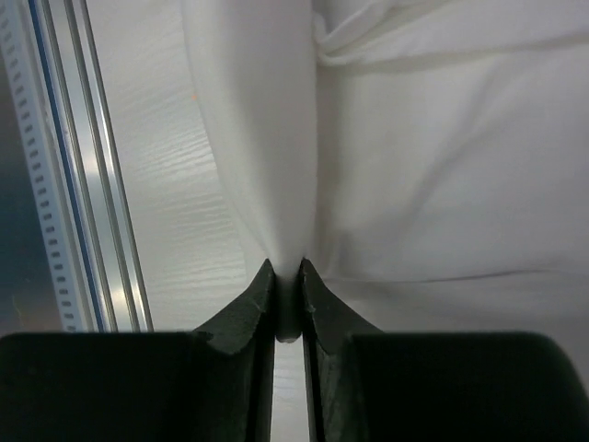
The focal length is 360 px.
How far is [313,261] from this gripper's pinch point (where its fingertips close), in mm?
20

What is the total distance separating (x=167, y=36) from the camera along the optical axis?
0.667 feet

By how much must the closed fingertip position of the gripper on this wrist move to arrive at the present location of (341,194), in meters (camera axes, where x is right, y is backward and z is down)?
(0.023, -0.008, -0.033)

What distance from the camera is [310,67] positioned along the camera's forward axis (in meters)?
0.151

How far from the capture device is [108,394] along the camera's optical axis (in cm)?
3.1

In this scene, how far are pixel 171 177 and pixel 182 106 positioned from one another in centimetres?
4.2

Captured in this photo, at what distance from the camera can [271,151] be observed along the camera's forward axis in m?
0.157

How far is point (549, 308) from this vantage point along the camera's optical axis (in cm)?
12.0

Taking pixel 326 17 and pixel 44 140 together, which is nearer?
pixel 326 17

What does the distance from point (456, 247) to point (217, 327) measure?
0.095m

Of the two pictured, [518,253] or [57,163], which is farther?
[57,163]

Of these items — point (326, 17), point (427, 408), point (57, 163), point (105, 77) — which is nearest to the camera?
point (427, 408)

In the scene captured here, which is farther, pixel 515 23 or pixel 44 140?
pixel 44 140

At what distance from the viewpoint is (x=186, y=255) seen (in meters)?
0.220

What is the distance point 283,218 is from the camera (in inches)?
6.15

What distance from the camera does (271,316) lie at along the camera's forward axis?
0.091 m

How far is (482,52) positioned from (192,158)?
149 mm

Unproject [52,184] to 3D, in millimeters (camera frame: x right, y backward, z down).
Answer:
(-196, -291, -30)

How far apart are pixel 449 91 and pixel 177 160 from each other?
0.151m

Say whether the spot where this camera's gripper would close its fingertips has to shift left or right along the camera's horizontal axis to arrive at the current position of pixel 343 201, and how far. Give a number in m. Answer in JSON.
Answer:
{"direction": "right", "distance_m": 0.024}

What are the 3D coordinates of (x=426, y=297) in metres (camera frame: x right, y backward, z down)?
(0.053, -0.143, 0.030)

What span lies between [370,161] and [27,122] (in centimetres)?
30.8

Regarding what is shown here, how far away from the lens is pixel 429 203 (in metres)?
0.137

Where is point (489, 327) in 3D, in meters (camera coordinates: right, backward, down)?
(0.072, -0.132, 0.039)

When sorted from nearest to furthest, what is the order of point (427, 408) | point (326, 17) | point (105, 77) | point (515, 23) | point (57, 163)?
point (427, 408) → point (515, 23) → point (326, 17) → point (105, 77) → point (57, 163)

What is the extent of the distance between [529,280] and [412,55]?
9.0 centimetres

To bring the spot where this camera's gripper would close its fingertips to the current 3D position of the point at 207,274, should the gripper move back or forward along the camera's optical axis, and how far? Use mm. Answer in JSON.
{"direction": "forward", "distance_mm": 62}
